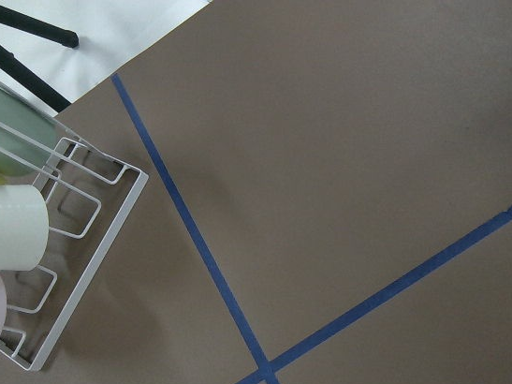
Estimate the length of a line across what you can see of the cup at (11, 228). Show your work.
Physical size ≈ 6.9 cm
Endpoints: (11, 185), (11, 269)
Apparent size = 269 − 185 = 84 px
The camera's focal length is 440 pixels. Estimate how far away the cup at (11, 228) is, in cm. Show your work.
Depth = focal length × physical size / apparent size = 440 × 6.9 / 84 = 36.1 cm
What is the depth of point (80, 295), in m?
0.44
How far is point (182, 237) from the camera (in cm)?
43.1
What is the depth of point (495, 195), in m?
0.36
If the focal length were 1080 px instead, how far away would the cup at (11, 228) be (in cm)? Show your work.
Depth = focal length × physical size / apparent size = 1080 × 6.9 / 84 = 88.7 cm
